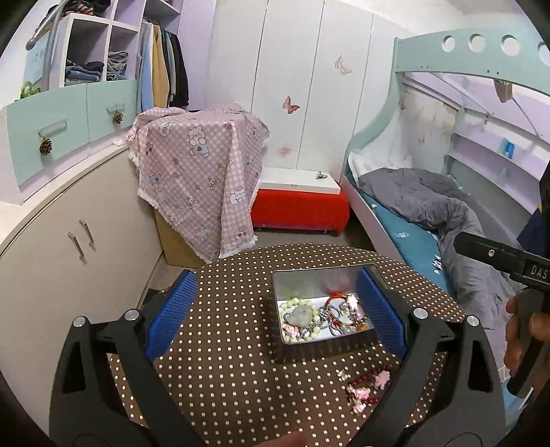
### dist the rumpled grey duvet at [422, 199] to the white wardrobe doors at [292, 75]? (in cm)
around 119 cm

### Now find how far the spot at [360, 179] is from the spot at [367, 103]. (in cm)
around 63 cm

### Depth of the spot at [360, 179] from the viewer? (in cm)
around 136 cm

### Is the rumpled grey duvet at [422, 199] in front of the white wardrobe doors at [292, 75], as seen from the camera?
yes

